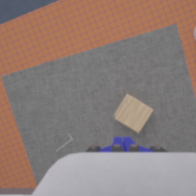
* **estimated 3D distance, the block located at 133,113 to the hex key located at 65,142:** 13 cm.
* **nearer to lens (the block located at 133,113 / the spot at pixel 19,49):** The block located at 133,113.
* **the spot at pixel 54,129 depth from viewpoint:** 31 cm.
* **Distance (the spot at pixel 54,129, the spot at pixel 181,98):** 22 cm.
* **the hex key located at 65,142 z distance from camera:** 31 cm.
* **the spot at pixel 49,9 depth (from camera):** 29 cm.
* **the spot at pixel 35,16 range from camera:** 29 cm.
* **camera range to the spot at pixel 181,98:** 29 cm.
